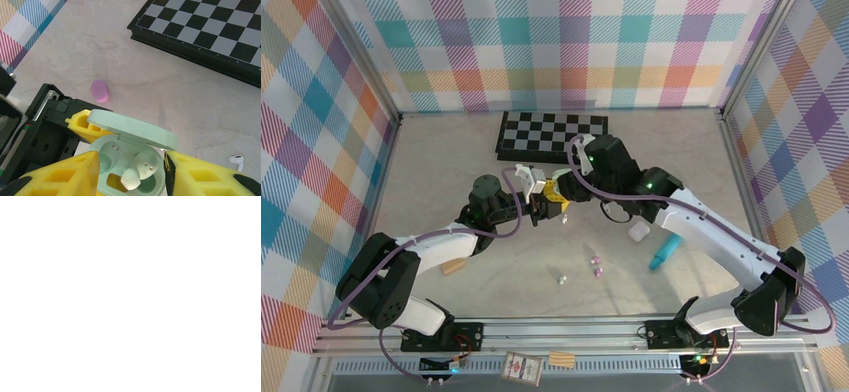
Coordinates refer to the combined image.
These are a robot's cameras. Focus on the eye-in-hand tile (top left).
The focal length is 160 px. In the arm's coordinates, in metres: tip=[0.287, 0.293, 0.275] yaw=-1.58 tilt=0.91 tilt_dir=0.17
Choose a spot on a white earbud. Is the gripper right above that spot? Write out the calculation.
White earbud: at (237, 161)
Going straight down, the gripper lands at: (136, 160)
Error right in the picture ≈ 0.137 m
Error up in the picture ≈ 0.008 m
Picture right, in the arm's axes = (cos(yaw), sin(yaw)) = (cos(-1.58), sin(-1.58)) = (-0.009, -1.000)
Picture up, in the arm's axes = (-sin(yaw), cos(yaw)) = (1.000, -0.009)
Move = error right × picture right + error up × picture up = 0.137 × (-0.009, -1.000) + 0.008 × (1.000, -0.009) = (0.007, -0.137) m
Target = tip + move = (0.287, 0.293) + (0.007, -0.137) = (0.294, 0.156) m
Length of the move = √(0.007² + (-0.137)²) = 0.137 m
Lined up (within 0.02 m)? 0.137 ≥ 0.02, so no
